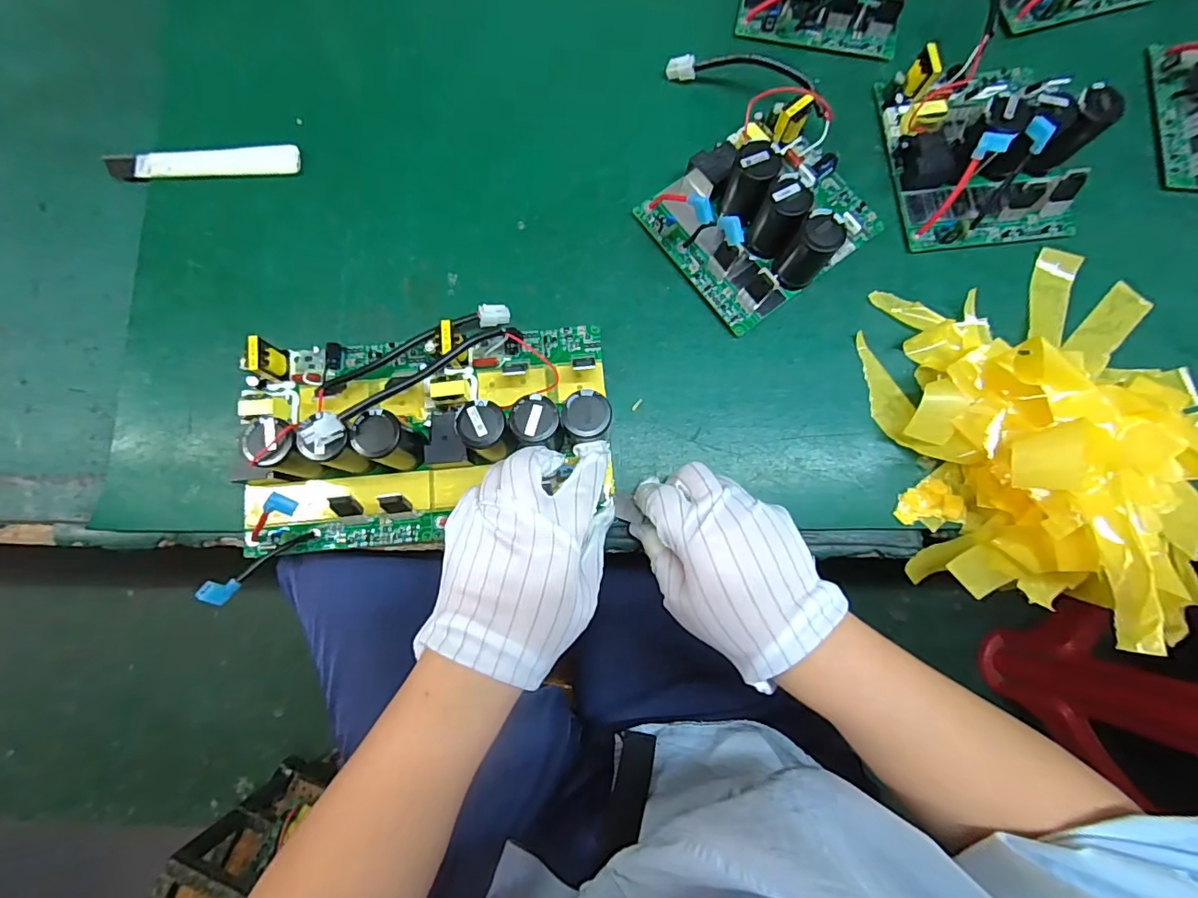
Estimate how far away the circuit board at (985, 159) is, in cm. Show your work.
Endpoints: (876, 106), (1125, 106)
Actual span ≈ 17.2 cm
Apparent span = 1125 - 876 = 249 px
Focal length ≈ 520 px
Depth = focal length · actual span / apparent span = 520 · 17.2 / 249 = 35.9 cm
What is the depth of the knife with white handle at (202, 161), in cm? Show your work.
Endpoints: (105, 167), (301, 159)
Actual span ≈ 14.5 cm
Apparent span = √((301 - 105)² + (167 - 159)²) = 196 px
Depth = focal length · actual span / apparent span = 520 · 14.5 / 196 = 38.5 cm
